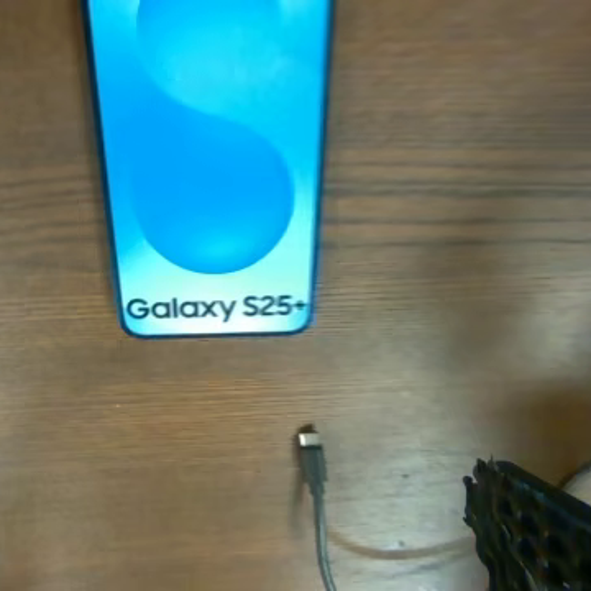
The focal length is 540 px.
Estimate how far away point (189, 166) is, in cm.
18.0
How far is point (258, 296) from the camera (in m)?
0.203
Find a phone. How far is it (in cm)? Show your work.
Position in the image: (207, 66)
Endpoints: (100, 168), (322, 168)
Size in the image = 322 - 100 = 222 px
Real size: about 7.5 cm
Distance = focal length * real size / size in the image = 540 * 7.5 / 222 = 18.2 cm
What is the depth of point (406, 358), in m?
0.230
